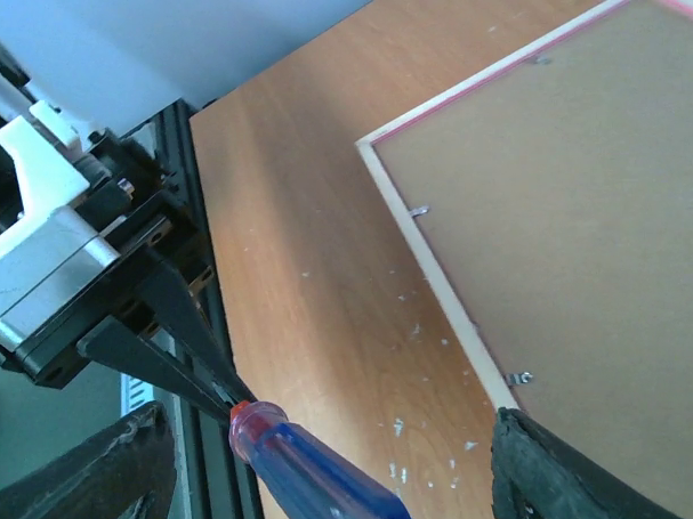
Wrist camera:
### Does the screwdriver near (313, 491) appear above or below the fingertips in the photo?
below

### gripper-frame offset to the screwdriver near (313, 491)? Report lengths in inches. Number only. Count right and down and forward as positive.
(-0.2, 1.4, 0.4)

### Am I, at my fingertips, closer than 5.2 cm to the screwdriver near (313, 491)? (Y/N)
Y

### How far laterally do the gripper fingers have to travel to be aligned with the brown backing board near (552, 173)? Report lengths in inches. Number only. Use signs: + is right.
7.4

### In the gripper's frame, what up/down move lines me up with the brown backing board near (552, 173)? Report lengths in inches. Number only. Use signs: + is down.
1.2

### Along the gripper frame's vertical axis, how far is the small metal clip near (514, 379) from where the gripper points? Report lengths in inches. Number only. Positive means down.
5.5

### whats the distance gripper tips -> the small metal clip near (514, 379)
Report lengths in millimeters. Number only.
259

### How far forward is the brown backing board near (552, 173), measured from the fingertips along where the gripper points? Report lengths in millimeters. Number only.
310

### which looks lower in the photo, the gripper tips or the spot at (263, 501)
the spot at (263, 501)

